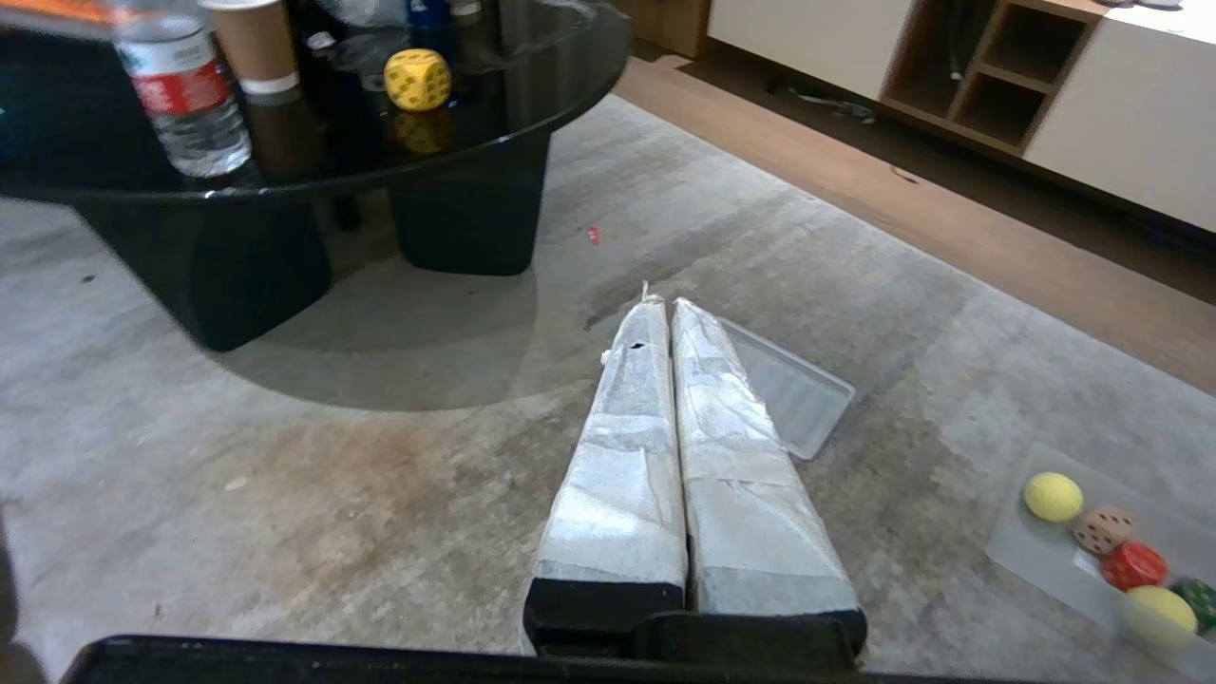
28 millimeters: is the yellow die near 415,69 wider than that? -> Yes
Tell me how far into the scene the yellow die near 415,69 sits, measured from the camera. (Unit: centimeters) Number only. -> 65.2
